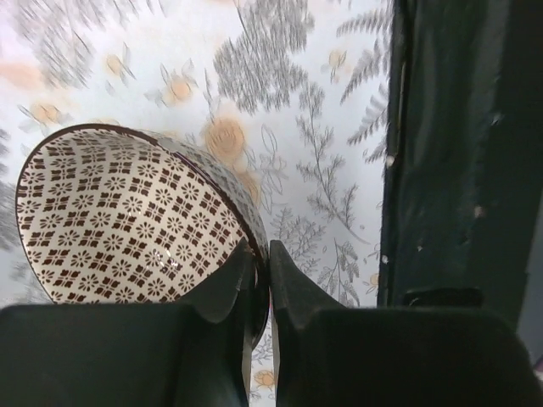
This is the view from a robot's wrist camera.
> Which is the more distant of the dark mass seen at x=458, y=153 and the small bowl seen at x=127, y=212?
The dark mass is further.
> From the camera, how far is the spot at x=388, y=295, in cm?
Roughly 28.5 centimeters from the viewpoint.
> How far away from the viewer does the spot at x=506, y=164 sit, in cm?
I'd estimate 25.2 centimeters.
